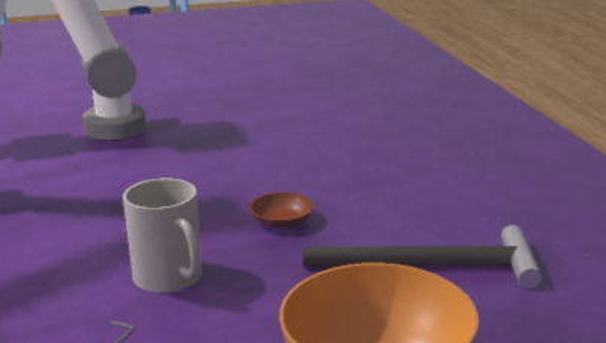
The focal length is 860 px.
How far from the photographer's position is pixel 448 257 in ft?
3.39

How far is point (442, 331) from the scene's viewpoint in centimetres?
86.7

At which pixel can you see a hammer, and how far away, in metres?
(435,255), 1.035 metres

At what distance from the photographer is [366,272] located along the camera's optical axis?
908 mm

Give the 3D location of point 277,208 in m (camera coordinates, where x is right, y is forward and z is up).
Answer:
(-0.035, 1.192, -0.052)

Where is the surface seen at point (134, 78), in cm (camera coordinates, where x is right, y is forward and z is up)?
(-27.5, 142.4, 15.1)

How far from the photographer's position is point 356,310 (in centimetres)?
90.7

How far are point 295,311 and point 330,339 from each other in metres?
0.05

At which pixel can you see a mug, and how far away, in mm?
(163, 234), 976 mm

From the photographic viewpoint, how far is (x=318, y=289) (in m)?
0.89

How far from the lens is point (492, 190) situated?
4.097ft

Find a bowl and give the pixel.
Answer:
[378, 331]

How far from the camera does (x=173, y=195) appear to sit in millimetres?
1043

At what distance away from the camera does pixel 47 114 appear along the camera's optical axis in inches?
61.92
